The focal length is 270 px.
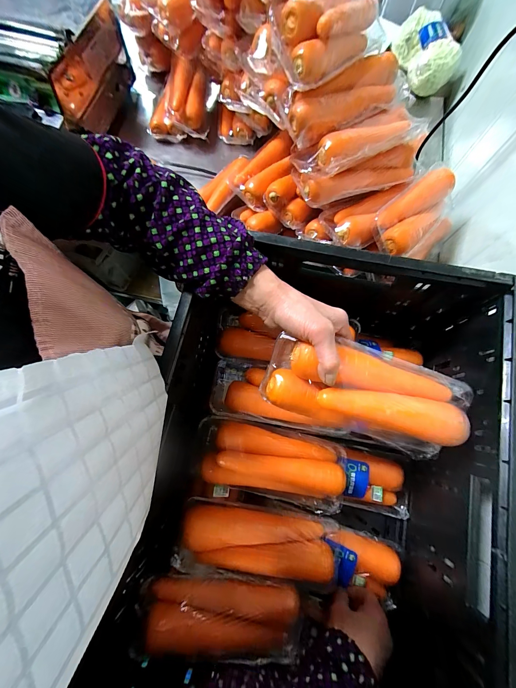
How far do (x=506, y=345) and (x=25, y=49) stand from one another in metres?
0.94

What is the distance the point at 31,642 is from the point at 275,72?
63.4 centimetres

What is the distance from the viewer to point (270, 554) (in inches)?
14.76

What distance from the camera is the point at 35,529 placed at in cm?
12.3

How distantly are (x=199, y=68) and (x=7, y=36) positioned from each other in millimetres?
358

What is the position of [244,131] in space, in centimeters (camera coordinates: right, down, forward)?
(-3.3, -50.3, 64.5)

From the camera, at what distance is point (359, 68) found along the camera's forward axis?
0.46 m

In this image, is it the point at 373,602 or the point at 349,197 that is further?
the point at 349,197

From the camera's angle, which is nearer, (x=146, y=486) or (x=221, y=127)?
(x=146, y=486)

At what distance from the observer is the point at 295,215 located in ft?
1.70

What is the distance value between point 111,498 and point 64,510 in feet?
0.14

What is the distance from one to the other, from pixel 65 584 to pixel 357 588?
1.373 ft

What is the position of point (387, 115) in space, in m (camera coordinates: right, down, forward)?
(0.216, -0.381, 0.454)

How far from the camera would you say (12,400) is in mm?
124

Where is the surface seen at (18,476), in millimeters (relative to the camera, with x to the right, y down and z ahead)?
(-107, 60, 122)

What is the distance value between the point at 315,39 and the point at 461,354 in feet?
1.58

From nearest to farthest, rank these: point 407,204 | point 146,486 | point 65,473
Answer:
point 65,473 → point 146,486 → point 407,204

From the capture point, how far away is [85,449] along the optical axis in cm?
16.6

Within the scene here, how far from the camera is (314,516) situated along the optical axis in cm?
41.1

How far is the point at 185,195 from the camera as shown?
292 millimetres

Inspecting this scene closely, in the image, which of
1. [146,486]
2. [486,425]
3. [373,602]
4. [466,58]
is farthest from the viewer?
[466,58]

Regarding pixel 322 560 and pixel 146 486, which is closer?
pixel 146 486

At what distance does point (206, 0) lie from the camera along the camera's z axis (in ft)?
1.44
